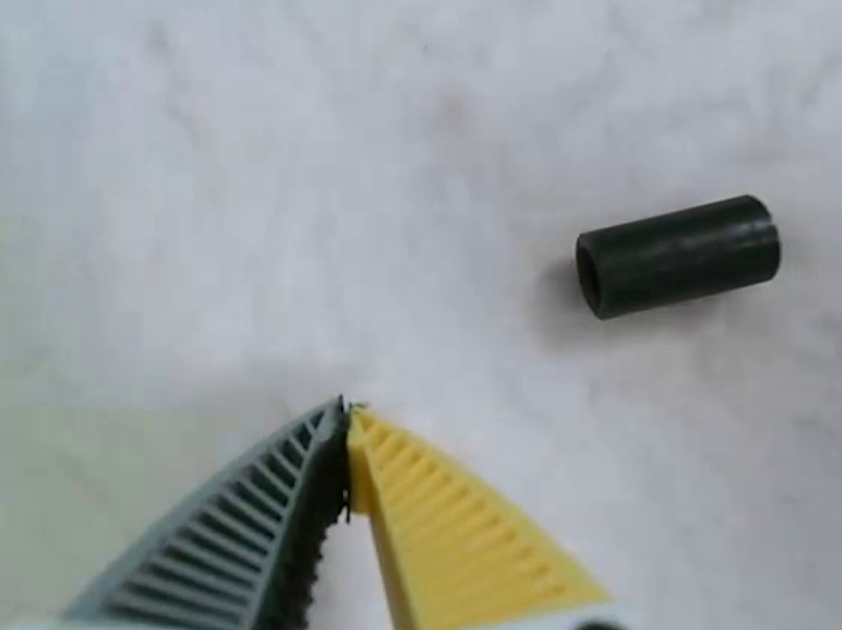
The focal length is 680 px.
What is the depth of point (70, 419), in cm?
14.8
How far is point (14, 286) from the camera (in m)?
0.155
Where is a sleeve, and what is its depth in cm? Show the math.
Location: (676, 257)
Edge pixels: (668, 213), (688, 299)
Span in the image = √((688 − 668)² + (299 − 213)²) = 88 px
True span ≈ 1.8 cm
Distance = focal length × true span / span in the image = 680 × 1.8 / 88 = 13.9 cm
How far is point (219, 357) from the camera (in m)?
0.148
